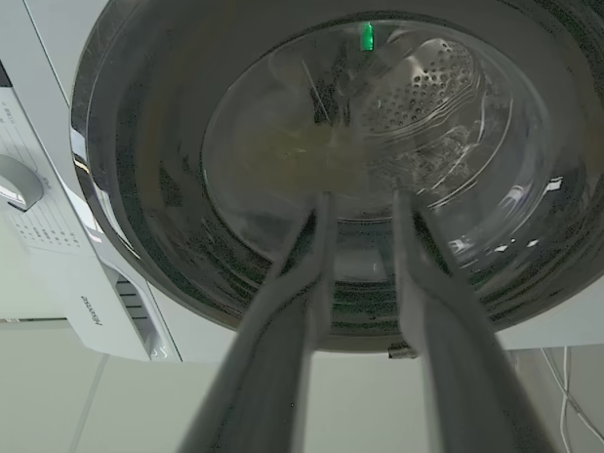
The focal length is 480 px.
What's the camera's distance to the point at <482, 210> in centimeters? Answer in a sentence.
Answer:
In this image, the depth of the point at <482, 210> is roughly 46.0cm.
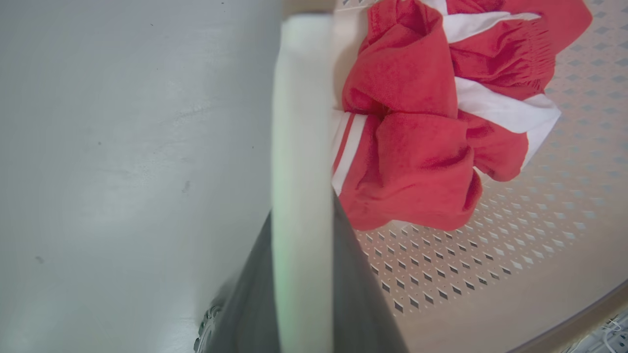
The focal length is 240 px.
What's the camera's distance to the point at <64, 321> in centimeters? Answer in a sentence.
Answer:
In this image, the depth of the point at <64, 321> is roughly 26.5cm.
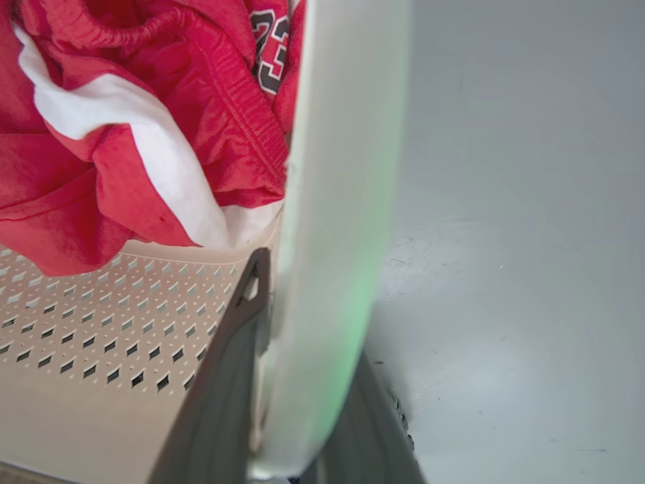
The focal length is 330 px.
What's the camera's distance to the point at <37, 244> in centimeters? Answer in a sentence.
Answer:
In this image, the depth of the point at <37, 244> is roughly 15.1cm.
